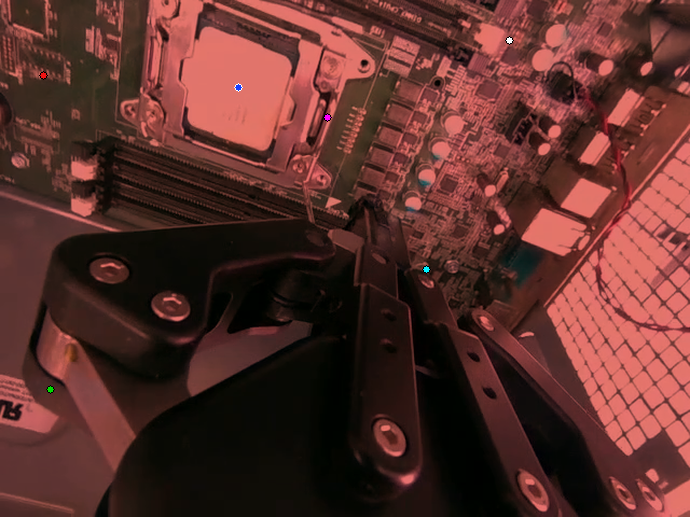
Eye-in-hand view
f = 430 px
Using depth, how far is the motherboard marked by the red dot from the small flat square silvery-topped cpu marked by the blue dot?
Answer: Roughly 0.093 metres.
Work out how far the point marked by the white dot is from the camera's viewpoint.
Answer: It's about 0.172 metres away.
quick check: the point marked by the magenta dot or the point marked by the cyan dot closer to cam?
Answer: The point marked by the magenta dot is closer.
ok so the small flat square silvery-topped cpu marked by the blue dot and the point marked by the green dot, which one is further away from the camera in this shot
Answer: The small flat square silvery-topped cpu marked by the blue dot sits farther back.
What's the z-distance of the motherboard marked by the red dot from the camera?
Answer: It's roughly 0.192 metres from the lens.
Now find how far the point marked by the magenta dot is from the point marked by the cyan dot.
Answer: Looks like 0.098 metres.
